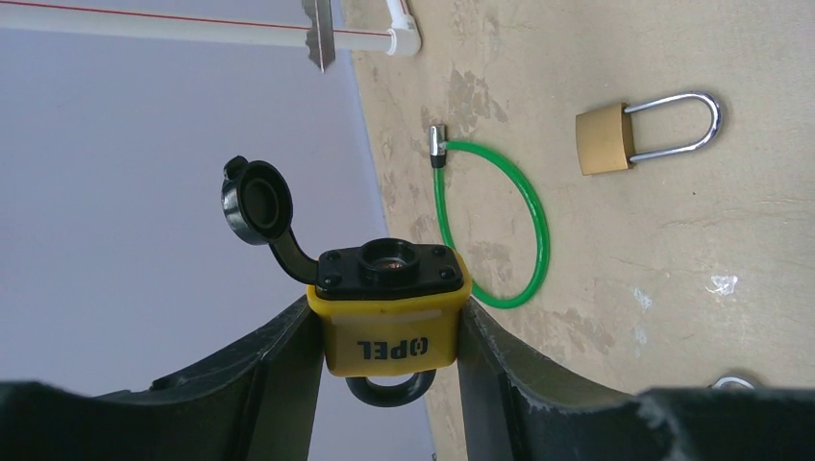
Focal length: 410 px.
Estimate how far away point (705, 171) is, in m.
0.311
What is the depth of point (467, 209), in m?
0.558
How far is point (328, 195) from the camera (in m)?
0.743
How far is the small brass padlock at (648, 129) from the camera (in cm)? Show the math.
Real size ≈ 4.5 cm
Edge pixels: (644, 104), (653, 158)
Apparent size = √((653 - 644)² + (158 - 104)²) = 55 px
Distance from the camera = focal length × real size / apparent size = 410 × 4.5 / 55 = 33.5 cm
